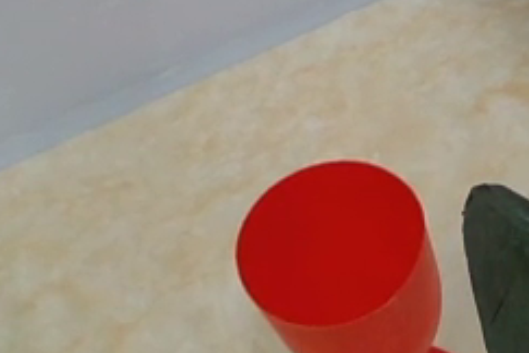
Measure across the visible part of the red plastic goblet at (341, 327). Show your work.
Actual size ≈ 6.6 cm
Edge pixels: (288, 344), (440, 297)
Size in pixels = sqrt((440 - 288)^2 + (344 - 297)^2) = 159 px
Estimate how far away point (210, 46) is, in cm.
74.0
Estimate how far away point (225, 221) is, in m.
0.60
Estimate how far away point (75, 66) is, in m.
0.72
